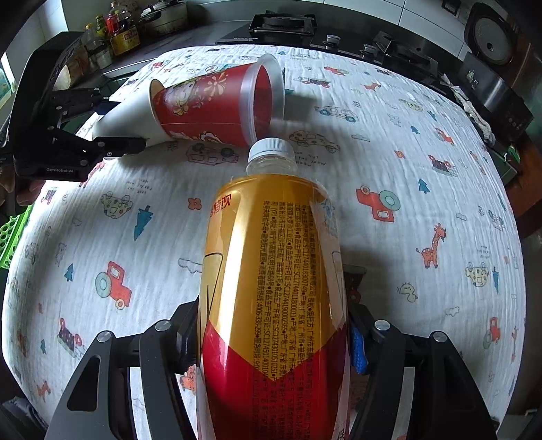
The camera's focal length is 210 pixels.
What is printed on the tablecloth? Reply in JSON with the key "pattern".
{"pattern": "small vehicles, giraffes and trees on white"}
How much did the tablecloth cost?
Can't tell from the photo.
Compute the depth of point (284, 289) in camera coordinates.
68 mm.
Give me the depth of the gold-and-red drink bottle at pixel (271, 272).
71 mm.
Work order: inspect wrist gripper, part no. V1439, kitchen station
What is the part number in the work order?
The part number is V1439.
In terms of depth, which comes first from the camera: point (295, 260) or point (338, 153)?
Point (295, 260).
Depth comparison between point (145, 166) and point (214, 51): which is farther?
Point (214, 51).
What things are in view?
There is a bottle, paper cups lying on their side, a patterned tablecloth, black grippers and a stove in the background.
